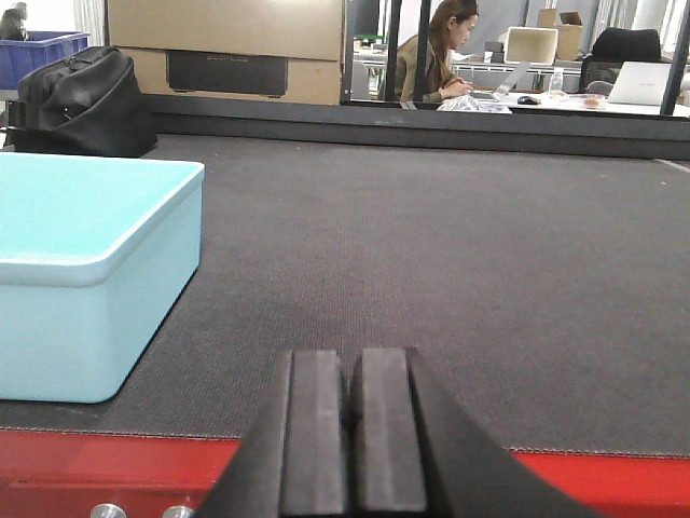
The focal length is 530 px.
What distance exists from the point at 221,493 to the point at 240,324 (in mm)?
378

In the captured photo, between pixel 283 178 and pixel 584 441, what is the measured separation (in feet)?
2.084

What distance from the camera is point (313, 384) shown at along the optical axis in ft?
0.320

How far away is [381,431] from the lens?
0.087 meters

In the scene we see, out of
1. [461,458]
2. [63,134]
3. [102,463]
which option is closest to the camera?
[461,458]

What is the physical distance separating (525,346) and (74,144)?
708mm

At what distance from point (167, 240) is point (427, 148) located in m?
0.826

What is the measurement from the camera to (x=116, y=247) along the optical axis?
32.3 cm

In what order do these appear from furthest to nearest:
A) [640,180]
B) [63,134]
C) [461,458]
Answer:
[640,180]
[63,134]
[461,458]

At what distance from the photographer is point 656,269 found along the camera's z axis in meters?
0.601

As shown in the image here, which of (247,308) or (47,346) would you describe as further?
(247,308)

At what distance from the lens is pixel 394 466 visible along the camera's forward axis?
79 mm

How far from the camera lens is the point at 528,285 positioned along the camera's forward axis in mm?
543

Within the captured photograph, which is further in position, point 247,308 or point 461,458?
point 247,308

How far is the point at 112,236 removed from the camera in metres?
0.537

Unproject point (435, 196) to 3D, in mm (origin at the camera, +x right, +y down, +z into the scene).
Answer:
(137, -69, 822)

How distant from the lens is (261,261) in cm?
56.4

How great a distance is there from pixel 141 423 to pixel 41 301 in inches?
3.68

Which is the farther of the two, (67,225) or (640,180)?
(640,180)

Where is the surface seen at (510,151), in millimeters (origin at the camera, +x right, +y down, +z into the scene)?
(358, -197, 1172)

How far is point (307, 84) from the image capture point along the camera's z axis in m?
1.143

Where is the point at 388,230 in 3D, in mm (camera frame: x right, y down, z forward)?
(54, -15, 676)

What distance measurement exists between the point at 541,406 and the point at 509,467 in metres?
0.321
